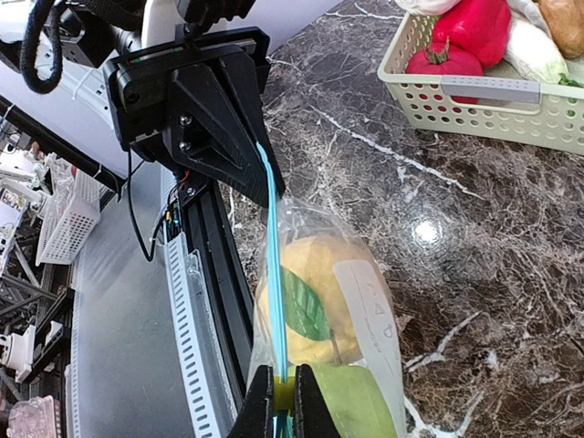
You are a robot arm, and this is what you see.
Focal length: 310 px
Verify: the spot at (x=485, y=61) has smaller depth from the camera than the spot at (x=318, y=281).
no
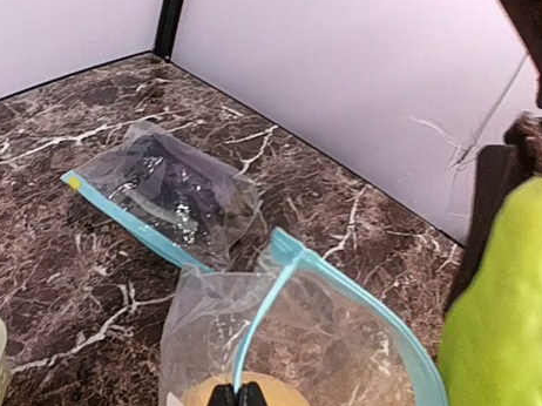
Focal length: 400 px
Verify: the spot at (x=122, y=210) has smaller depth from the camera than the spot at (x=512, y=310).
no
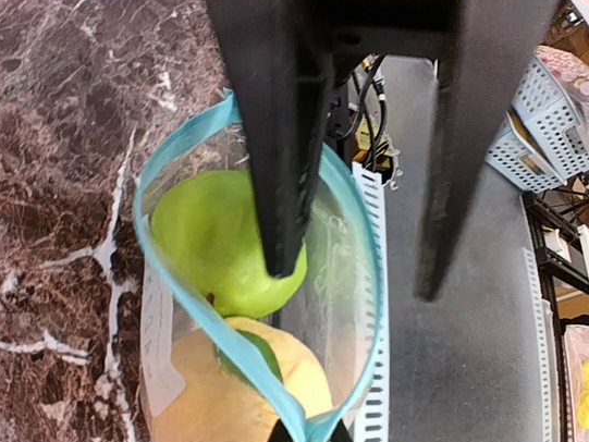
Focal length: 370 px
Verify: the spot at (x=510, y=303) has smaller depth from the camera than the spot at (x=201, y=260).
no
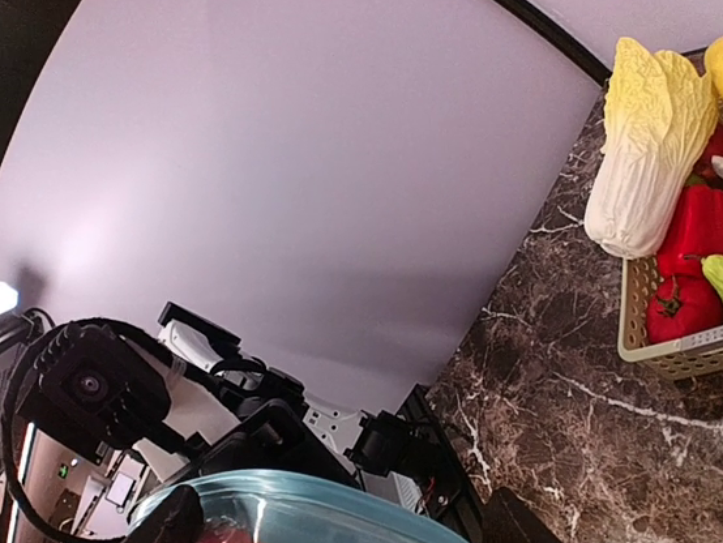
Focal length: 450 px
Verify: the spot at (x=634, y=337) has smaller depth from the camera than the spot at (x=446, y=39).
yes
